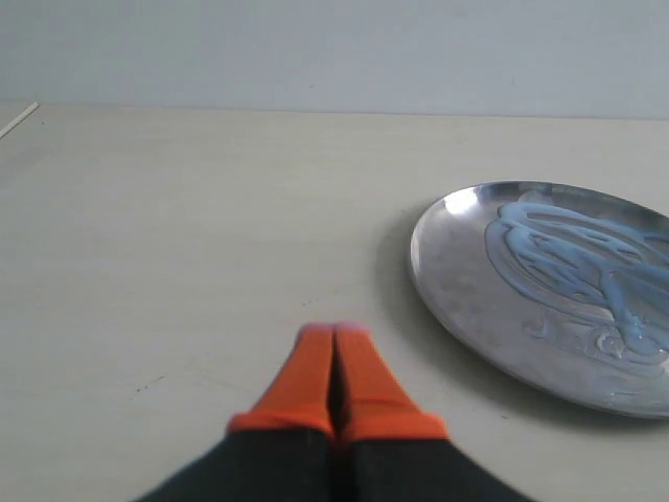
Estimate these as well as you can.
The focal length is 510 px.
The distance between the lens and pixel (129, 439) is 28.2 cm.
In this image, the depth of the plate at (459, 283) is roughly 38.9 cm.
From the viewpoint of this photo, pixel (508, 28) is 59.9 cm away.
